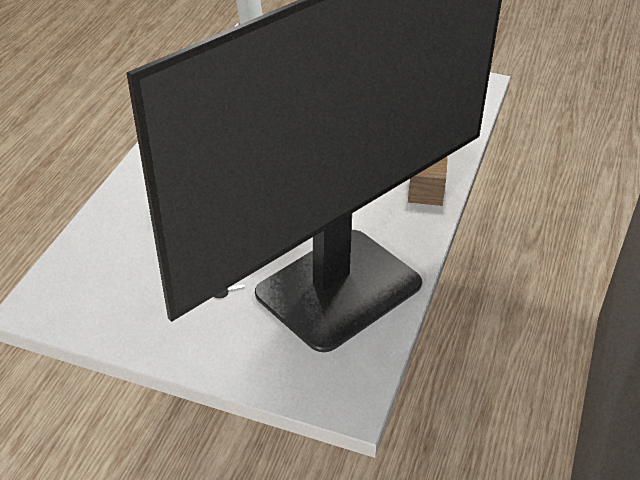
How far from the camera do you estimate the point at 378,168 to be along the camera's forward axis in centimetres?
123.4

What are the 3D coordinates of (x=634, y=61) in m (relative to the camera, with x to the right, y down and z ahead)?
(1.064, -0.604, 2.972)

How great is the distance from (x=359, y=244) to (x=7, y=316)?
0.546 m

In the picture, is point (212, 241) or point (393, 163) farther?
point (393, 163)

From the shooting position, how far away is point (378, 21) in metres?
1.063

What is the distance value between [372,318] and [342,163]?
0.253m

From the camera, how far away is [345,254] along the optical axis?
1.316 metres

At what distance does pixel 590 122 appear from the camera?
8.911 feet

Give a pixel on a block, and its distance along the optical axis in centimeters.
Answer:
(429, 185), 146.2 centimeters

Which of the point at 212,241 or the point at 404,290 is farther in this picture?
the point at 404,290

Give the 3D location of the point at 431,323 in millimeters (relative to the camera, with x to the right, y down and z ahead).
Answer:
(268, 201, 2115)

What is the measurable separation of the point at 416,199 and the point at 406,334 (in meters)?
0.293

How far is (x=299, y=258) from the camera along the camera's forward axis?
138.0cm

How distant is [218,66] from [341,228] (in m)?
0.409

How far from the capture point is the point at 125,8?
3209 millimetres

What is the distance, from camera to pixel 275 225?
44.90 inches

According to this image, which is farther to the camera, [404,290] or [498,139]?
[498,139]

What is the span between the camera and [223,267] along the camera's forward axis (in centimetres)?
111.2
